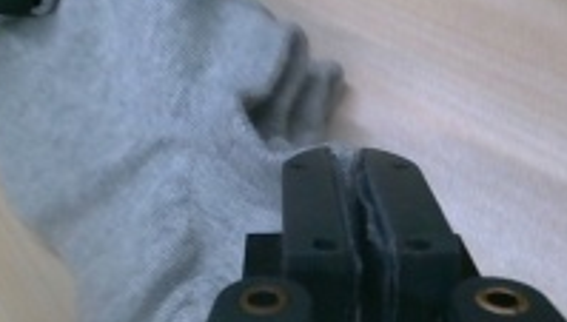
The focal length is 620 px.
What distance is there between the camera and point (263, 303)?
0.216 ft

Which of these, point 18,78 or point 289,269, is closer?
point 289,269

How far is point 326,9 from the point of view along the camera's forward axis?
163mm

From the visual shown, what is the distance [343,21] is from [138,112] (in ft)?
0.188

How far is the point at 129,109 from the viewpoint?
0.142m

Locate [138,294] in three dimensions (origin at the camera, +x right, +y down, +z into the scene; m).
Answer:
(-0.026, 0.024, 0.110)

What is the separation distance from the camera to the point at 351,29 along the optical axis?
156mm

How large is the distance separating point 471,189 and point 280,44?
0.162ft

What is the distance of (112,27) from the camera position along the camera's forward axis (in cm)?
16.1

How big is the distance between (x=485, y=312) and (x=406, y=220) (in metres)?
0.017

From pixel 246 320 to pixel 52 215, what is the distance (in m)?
0.098

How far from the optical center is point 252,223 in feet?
0.371

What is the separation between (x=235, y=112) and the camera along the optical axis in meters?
0.119

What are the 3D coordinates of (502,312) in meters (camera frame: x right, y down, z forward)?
(0.023, 0.016, 0.064)

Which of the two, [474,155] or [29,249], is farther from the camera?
[29,249]

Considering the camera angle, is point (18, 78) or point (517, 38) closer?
point (517, 38)

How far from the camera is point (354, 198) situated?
0.302 feet
